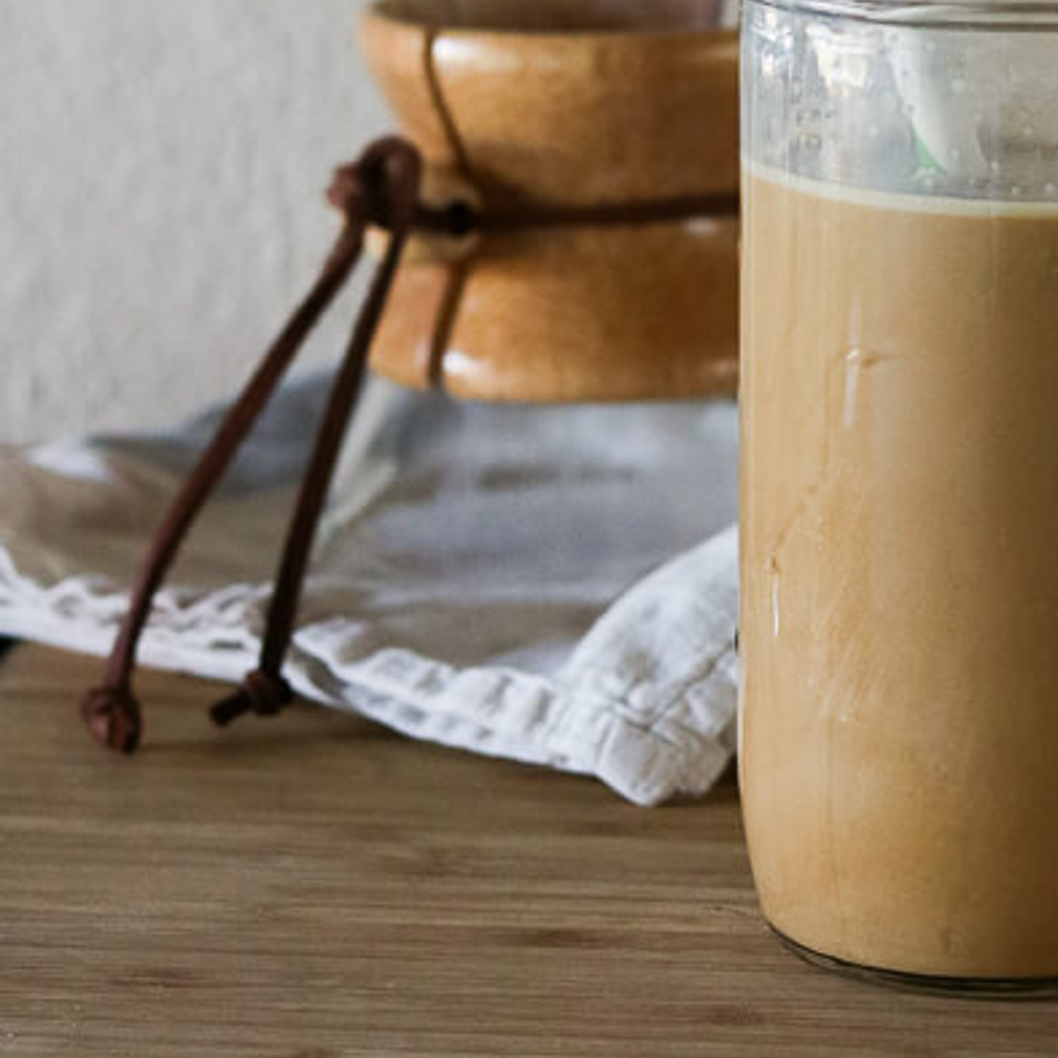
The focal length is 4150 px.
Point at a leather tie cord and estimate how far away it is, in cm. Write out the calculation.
Pixel: (265, 687)
Endpoints: (133, 749), (407, 138)
Apparent size = sqrt((407 - 133)**2 + (749 - 138)**2) = 670 px
True size ~ 12.0 cm
Distance from the camera = focal length * true size / apparent size = 4150 * 12.0 / 670 = 74.3 cm
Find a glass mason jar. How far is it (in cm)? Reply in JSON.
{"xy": [1000, 397], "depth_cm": 62.0}
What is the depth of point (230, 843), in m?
0.690
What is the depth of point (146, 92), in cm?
92.6
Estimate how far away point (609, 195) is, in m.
0.769
